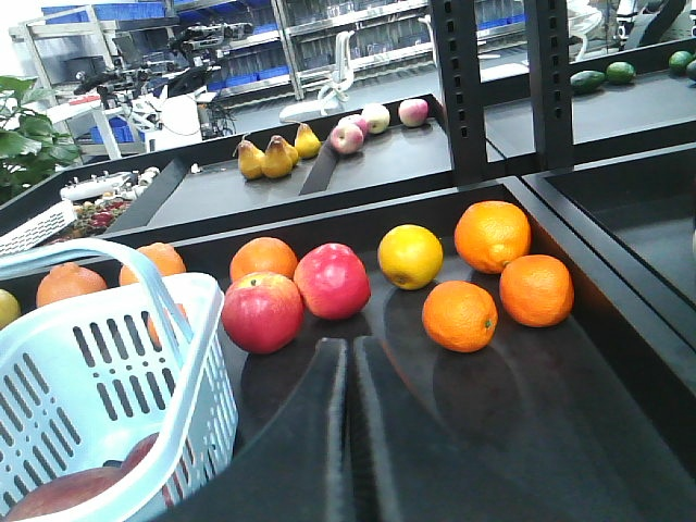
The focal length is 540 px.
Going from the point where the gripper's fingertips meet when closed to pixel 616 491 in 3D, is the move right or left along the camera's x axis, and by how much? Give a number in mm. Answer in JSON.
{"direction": "right", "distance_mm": 184}

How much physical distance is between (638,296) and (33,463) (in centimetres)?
54.2

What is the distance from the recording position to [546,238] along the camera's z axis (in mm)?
633

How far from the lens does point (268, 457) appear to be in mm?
73

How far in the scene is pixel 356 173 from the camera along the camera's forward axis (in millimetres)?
1264

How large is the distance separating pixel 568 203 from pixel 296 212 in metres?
0.45

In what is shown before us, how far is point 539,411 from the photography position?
47.3 centimetres

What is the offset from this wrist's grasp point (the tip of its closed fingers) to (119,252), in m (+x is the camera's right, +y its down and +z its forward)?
(-0.148, -0.025, 0.220)

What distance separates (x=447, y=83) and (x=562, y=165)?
0.21 meters

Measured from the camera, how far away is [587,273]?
1.741ft

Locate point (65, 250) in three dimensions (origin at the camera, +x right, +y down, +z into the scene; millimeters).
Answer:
(-179, 3, 337)

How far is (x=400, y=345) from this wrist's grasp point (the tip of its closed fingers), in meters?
0.49

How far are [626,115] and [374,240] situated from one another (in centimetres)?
74.7

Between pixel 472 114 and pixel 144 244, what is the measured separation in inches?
23.87

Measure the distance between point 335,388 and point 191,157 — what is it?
5.490 ft

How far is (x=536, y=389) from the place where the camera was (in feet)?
1.63

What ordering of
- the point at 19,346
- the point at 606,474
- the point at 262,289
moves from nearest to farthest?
1. the point at 606,474
2. the point at 19,346
3. the point at 262,289

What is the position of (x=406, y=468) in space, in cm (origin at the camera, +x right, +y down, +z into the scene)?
(0.7, 2.9, 7.0)

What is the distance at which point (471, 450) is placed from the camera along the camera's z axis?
44.7 cm

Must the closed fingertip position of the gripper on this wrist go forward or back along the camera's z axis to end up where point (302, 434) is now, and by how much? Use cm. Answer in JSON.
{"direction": "back", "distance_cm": 4.1}

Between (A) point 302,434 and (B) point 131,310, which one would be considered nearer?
(A) point 302,434

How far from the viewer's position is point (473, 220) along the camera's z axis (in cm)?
68.2

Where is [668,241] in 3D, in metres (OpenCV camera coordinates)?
(0.392, -0.004, 0.690)

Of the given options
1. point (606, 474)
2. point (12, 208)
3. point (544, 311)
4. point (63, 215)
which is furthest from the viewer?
point (12, 208)

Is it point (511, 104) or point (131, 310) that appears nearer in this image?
point (131, 310)

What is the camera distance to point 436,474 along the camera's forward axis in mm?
69

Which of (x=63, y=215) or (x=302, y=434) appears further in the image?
(x=63, y=215)
